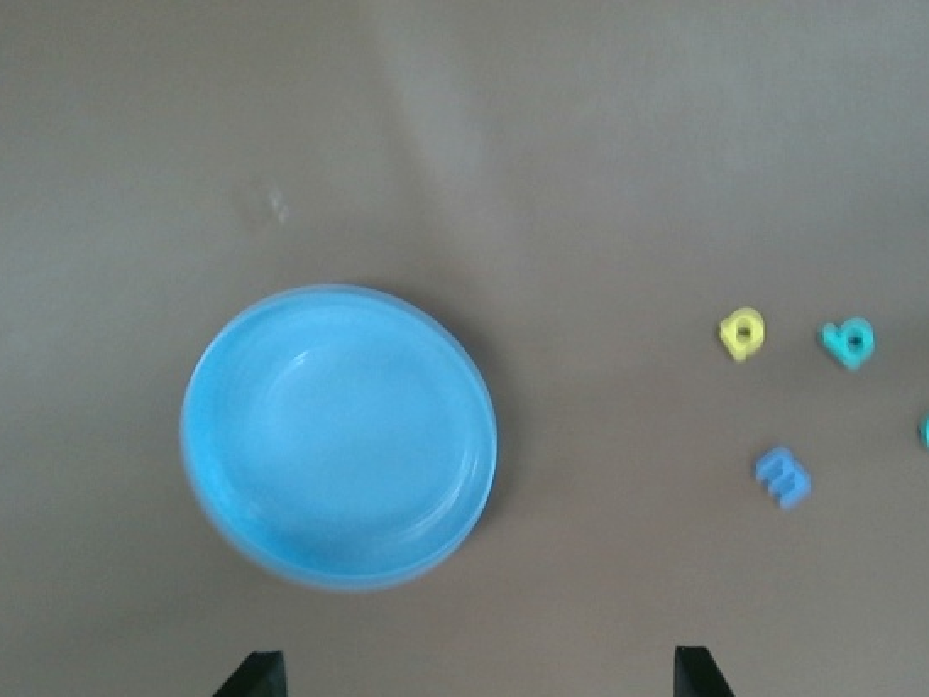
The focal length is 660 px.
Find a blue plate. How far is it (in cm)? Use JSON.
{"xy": [340, 427], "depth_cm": 42.8}
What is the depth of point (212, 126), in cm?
38.1
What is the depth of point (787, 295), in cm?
41.4
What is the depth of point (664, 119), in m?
0.384
